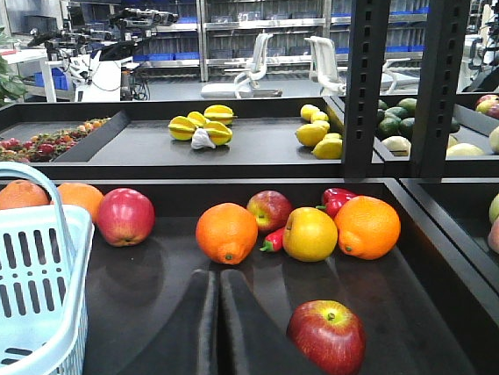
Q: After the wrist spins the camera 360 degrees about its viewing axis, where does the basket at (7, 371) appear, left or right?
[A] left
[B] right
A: A
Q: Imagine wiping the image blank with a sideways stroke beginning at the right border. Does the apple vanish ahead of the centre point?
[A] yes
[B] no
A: A
